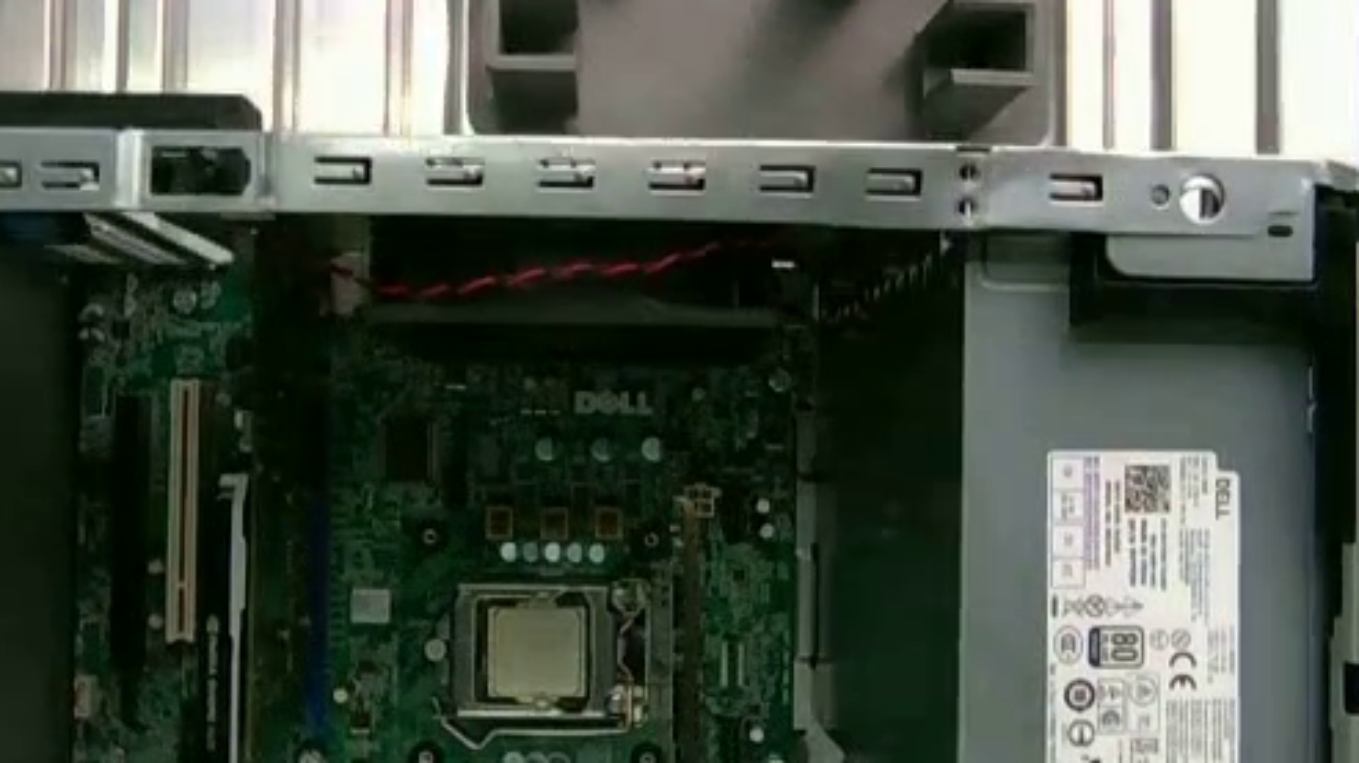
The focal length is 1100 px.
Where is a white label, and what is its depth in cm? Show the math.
Location: (1142, 521)
Edge pixels: (1048, 632), (1236, 632)
Span in pixels = 1236 - 1048 = 188 px
Actual span ≈ 4.1 cm
Distance from the camera = focal length * actual span / span in pixels = 1100 * 4.1 / 188 = 24.0 cm
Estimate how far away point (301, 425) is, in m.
0.337
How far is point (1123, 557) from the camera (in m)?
0.234
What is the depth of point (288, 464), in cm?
32.4
